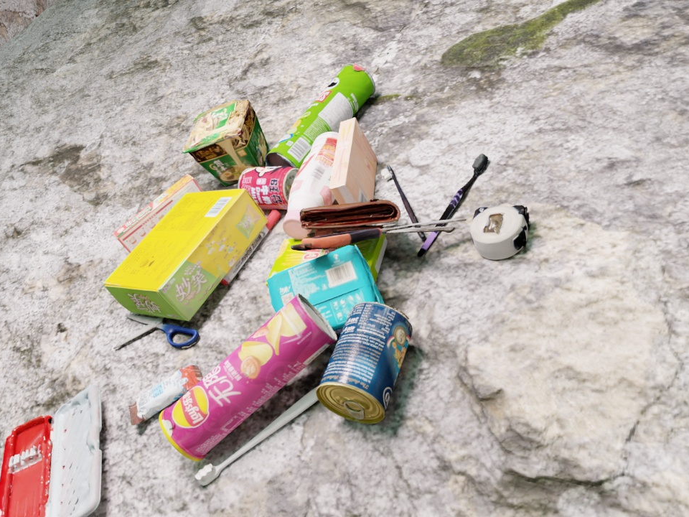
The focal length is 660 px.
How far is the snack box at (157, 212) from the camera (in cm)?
108.3
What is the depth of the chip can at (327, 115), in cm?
110.1
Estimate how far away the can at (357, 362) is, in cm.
71.1
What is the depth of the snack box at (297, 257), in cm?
88.7
